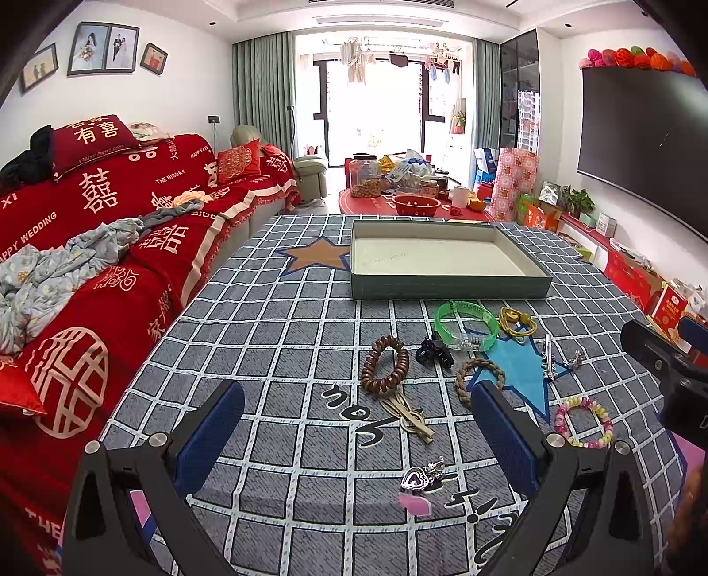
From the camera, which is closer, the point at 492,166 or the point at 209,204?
the point at 209,204

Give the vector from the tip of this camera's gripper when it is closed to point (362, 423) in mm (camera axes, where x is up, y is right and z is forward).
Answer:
(-59, 4, 68)

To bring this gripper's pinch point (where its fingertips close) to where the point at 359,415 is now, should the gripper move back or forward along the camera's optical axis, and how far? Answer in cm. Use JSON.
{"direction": "forward", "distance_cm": 7.4}

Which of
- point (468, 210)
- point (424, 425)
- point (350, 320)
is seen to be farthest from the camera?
point (468, 210)

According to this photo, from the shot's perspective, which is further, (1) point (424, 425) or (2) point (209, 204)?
(2) point (209, 204)

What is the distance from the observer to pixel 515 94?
6.727ft

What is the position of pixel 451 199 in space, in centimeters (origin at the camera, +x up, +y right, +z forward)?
(50.1, 45.4, 120.1)

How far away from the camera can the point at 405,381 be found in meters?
0.233

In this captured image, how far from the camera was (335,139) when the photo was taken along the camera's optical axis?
13.654 ft

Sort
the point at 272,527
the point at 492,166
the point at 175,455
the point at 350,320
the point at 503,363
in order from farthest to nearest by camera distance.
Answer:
the point at 492,166 → the point at 350,320 → the point at 503,363 → the point at 272,527 → the point at 175,455

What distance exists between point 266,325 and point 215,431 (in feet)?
0.740

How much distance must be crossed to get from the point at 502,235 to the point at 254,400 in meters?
0.489

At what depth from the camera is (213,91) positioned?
6.619ft

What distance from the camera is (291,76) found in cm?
241.8

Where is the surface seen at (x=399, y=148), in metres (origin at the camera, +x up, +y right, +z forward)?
(2.712, 0.746, 4.201)

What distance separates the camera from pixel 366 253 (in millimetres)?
442

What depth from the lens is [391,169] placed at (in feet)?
4.573

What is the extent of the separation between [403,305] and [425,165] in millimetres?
1343

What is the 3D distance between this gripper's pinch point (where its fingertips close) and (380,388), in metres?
0.098

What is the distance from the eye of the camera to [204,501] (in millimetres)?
133

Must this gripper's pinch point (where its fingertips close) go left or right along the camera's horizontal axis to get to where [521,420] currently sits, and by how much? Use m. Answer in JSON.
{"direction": "right", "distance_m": 0.055}

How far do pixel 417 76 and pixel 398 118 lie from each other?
0.870 m

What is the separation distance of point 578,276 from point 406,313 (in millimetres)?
378

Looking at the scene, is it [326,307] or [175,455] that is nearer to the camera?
[175,455]

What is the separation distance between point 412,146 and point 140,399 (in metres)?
5.027

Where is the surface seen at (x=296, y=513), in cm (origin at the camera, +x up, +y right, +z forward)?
(-13.6, -3.9, 13.6)

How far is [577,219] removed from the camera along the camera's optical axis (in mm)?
1715
